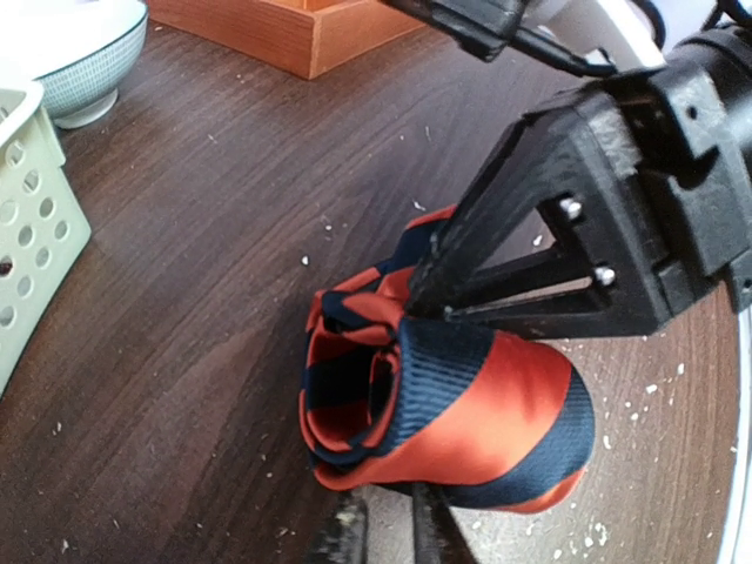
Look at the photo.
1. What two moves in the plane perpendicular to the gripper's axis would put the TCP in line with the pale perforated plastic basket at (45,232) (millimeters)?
left: 141; up: 60
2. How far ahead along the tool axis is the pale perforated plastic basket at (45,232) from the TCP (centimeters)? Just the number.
5.3
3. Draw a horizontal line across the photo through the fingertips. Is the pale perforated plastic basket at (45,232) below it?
no
